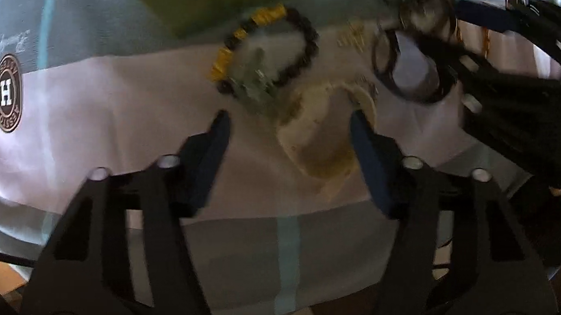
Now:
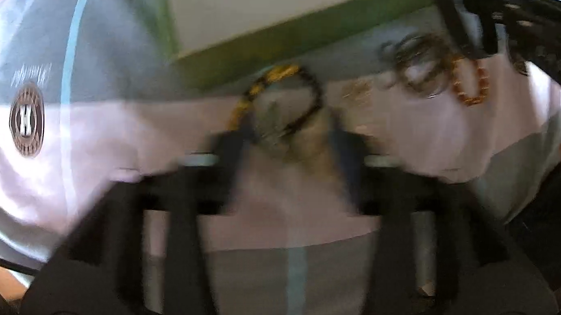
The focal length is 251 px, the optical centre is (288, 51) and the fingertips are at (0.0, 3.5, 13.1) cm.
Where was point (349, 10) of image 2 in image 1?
out of view
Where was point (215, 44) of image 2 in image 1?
out of view
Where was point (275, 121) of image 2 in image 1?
[260, 71]
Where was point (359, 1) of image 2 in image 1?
out of view
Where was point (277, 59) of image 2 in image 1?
[264, 1]
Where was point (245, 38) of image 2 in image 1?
out of view
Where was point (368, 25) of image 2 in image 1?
out of view
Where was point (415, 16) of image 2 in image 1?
out of view
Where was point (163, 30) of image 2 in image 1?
out of view
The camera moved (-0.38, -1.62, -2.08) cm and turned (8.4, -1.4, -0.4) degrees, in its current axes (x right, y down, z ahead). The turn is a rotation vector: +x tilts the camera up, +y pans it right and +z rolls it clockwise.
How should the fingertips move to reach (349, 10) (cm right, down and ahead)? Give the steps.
In image 1: out of view, so can't triangulate
Estimated depth ≈ 16.3 cm
Right of the camera ≈ 4.1 cm
Down from the camera ≈ -2.8 cm
From the fingertips = (right, down, depth) - fingertips = (4.1, -2.8, 16.3) - (0.0, 3.5, 13.1) = (4.1, -6.3, 3.2) cm
Would closing now pinch that exact spot? no
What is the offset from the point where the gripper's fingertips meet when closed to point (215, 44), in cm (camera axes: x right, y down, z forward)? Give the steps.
In image 1: out of view, so can't triangulate
Estimated depth ≈ 13.0 cm
Right of the camera = (x - centre x) * depth / focal length = (215 - 288) * 13.0 / 251 = -3.8 cm
Down from the camera = (y - centre y) * depth / focal length = (44 - 51) * 13.0 / 251 = -0.4 cm
From the fingertips = (right, down, depth) - fingertips = (-3.8, -0.4, 13.0) - (0.0, 3.5, 13.1) = (-3.8, -3.9, -0.1) cm
Would closing now pinch that exact spot? no
